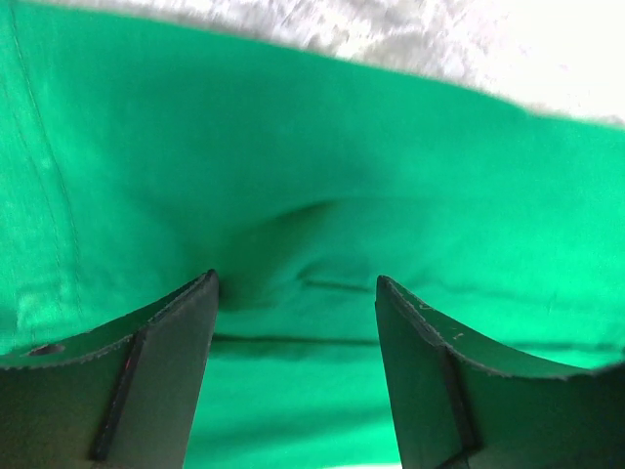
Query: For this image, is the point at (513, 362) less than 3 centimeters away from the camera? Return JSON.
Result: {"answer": false}
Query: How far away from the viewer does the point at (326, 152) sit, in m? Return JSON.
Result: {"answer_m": 0.141}
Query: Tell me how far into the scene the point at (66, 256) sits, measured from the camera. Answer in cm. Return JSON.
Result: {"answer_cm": 13.0}
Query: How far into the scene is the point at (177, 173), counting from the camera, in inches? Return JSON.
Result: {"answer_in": 5.1}
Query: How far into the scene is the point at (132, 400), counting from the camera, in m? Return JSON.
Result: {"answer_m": 0.080}
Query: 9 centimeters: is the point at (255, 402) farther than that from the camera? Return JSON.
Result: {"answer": true}
